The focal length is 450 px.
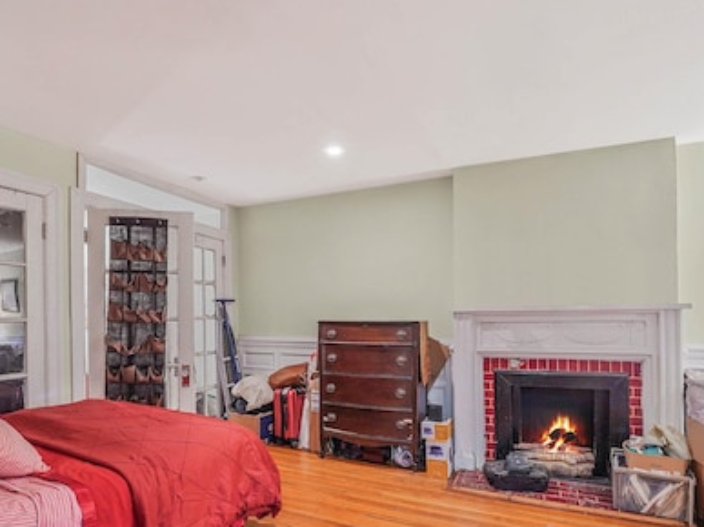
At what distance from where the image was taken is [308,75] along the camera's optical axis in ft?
8.01

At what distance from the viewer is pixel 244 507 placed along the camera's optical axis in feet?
7.09

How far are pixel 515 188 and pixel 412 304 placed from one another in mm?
1381

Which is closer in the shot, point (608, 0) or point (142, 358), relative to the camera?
point (608, 0)

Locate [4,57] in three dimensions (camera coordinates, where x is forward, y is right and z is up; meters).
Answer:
(2.25, -1.67, 0.97)

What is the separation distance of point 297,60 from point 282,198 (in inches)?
103

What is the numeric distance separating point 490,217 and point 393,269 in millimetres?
1076

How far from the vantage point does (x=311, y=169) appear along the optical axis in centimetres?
392

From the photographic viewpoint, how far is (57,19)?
198 centimetres

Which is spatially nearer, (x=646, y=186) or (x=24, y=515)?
(x=24, y=515)

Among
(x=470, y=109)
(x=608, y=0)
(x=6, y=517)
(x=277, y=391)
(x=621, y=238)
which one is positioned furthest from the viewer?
(x=277, y=391)

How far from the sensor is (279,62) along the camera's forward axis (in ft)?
7.61

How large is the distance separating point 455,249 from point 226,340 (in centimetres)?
256

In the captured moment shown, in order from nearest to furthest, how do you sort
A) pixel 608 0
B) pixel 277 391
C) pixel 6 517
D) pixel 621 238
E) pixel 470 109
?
pixel 6 517 < pixel 608 0 < pixel 470 109 < pixel 621 238 < pixel 277 391

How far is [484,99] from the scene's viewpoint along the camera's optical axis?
2.73 meters

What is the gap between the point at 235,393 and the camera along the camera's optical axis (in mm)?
4403

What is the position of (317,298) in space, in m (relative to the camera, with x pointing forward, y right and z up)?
(4.76, -0.38, -0.40)

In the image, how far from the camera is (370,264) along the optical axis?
4.53 meters

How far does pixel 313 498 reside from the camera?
2.99 metres

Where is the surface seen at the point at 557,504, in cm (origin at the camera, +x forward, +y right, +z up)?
(288, 137, -162)

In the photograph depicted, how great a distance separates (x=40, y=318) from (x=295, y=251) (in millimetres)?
2449

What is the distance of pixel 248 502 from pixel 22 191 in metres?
2.56

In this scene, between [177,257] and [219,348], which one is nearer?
[177,257]
